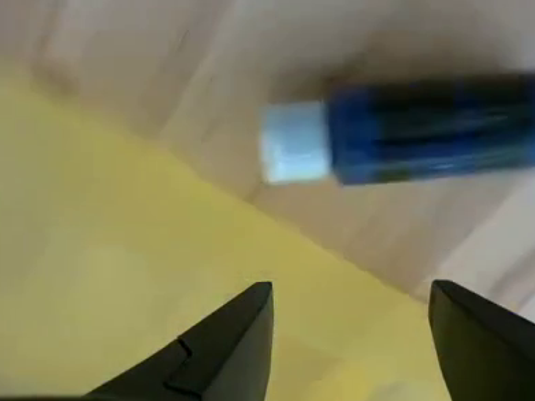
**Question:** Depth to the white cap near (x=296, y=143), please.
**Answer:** 14.4 centimetres.

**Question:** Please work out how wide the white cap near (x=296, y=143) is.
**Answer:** 2.2 centimetres.

